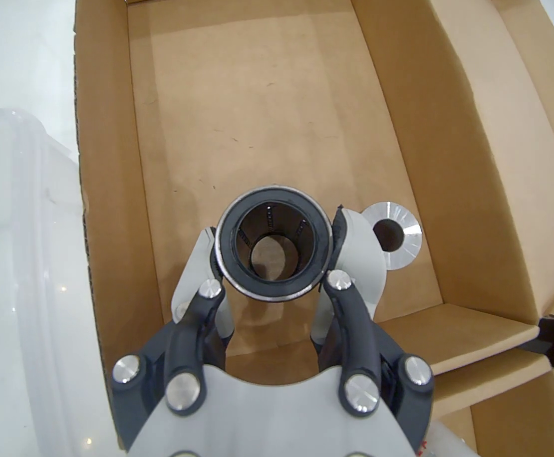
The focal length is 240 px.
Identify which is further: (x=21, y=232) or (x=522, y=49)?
(x=522, y=49)

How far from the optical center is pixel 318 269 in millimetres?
101

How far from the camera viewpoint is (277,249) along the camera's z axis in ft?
0.569

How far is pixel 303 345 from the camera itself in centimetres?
16.0

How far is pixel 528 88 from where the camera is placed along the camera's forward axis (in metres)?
0.207

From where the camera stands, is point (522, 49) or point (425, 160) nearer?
point (425, 160)

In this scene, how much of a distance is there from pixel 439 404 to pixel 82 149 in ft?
0.683

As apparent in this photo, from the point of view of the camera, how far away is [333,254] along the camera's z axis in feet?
0.338

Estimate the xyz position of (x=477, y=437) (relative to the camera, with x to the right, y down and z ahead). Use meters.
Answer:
(0.151, 0.158, 0.158)

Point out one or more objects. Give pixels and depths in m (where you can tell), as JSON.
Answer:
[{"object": "shiny ring", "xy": [402, 235]}, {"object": "round black bearing", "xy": [270, 286], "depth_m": 0.100}]

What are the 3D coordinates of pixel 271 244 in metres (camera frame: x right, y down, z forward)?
(-0.005, 0.012, 0.174)

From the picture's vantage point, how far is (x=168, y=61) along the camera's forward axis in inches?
7.49

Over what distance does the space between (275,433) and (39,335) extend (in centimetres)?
20.4

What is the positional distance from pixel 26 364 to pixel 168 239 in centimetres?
13.5

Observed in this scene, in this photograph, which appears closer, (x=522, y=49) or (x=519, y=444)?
(x=519, y=444)

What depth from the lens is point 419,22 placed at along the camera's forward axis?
145 millimetres

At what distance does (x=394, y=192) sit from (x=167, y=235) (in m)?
0.173

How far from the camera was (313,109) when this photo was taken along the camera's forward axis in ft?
0.621
